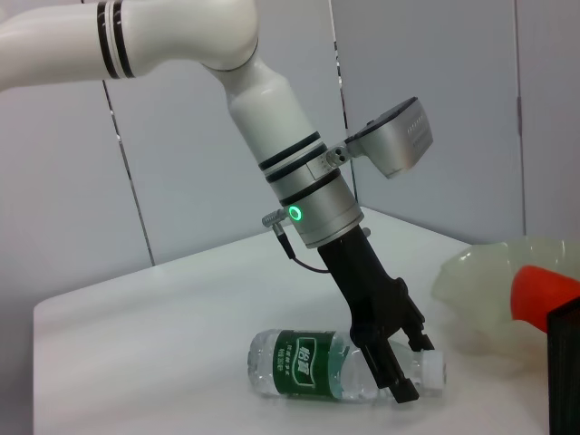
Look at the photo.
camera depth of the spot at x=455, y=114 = 763 mm
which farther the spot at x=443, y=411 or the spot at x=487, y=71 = The spot at x=487, y=71
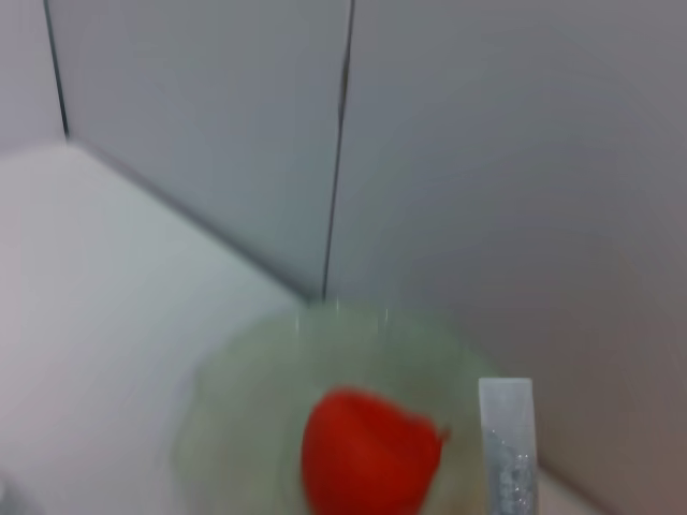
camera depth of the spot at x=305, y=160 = 519 mm
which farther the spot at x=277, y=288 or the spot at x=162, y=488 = The spot at x=277, y=288
